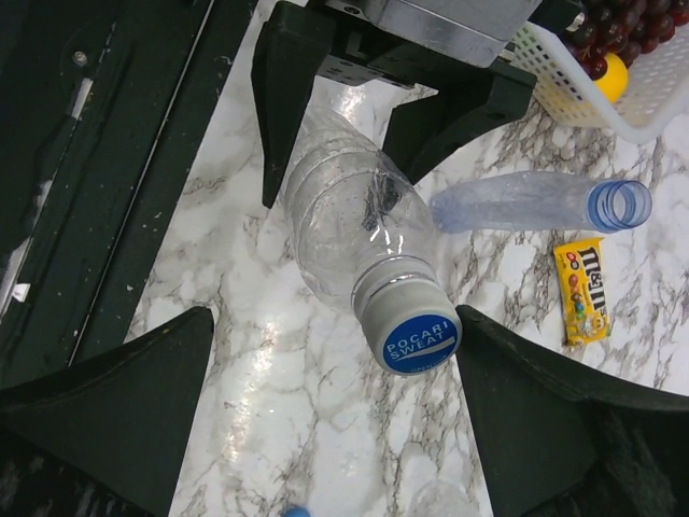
Looking at this photo, what's the depth of the spot at (438, 462)?
(A) 0.267 meters
(B) 0.470 meters
(C) 0.829 meters
(D) 1.460 meters
B
From where this photo was taken, how far away is the spot at (174, 91)?
(A) 0.206 meters
(B) 0.384 meters
(C) 0.716 meters
(D) 0.110 meters
B
depth from camera for the spot at (413, 50)
(A) 0.273 meters
(B) 0.162 meters
(C) 0.460 meters
B
Depth ordering question: the spot at (464, 99) in front of the spot at (1, 236) relative to the camera?
(A) Yes
(B) No
A
